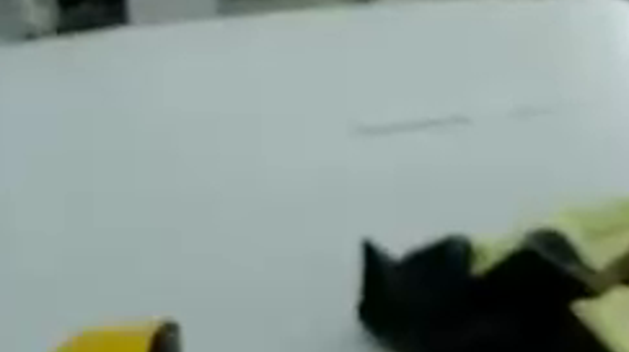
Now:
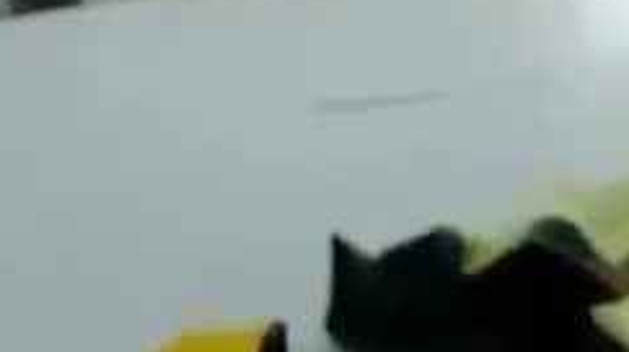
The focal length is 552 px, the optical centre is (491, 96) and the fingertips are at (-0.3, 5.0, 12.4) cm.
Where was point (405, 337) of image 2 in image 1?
[418, 324]
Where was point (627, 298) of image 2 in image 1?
[604, 297]
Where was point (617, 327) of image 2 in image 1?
[592, 320]
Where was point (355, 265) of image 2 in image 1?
[383, 265]
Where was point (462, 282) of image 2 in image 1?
[469, 281]
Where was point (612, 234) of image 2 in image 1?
[600, 243]
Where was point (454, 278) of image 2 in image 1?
[463, 277]
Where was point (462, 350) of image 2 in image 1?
[464, 335]
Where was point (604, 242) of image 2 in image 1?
[591, 249]
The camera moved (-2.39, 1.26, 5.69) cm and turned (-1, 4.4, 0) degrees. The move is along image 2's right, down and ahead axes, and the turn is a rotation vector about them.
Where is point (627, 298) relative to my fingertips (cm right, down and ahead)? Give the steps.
Same point in image 1: (604, 297)
Lens distortion: significant, but it mostly cancels in the depth
Without the rotation = (604, 297) rotated by (1, -4.4, 0) degrees = (560, 284)
Shift in x = 560 − 627 = -67 px
Pixels from centre = 560 − 491 = 69 px
Depth = (focal length × move right − pixels from centre × move ahead) / shift = (552 × (-2.39) − 69 × 5.69) / (-67) = (-1319.28 − 392.61) / (-67) = -1711.89 / (-67) = 25.6 cm
Right of the camera ≈ 6.8 cm
Down from the camera ≈ 10.0 cm
From the fingertips = (right, down, depth) − fingertips = (6.8, 10.0, 25.6) − (-0.3, 5.0, 12.4) = (7.1, 5.0, 13.2) cm
If I closed now, would that point be between the fingertips? no
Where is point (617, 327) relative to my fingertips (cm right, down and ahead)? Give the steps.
Same point in image 1: (592, 320)
Lens distortion: significant, but it mostly cancels in the depth
Without the rotation = (592, 320) rotated by (1, -4.4, 0) degrees = (548, 306)
Shift in x = 548 − 617 = -69 px
Pixels from centre = 548 − 491 = 57 px
Depth = (focal length × move right − pixels from centre × move ahead) / shift = (552 × (-2.39) − 57 × 5.69) / (-69) = (-1319.28 − 324.33) / (-69) = -1643.61 / (-69) = 23.8 cm
Right of the camera ≈ 5.9 cm
Down from the camera ≈ 10.8 cm
From the fingertips = (right, down, depth) − fingertips = (5.9, 10.8, 23.8) − (-0.3, 5.0, 12.4) = (6.2, 5.8, 11.4) cm
If I closed now, would that point be between the fingertips? no
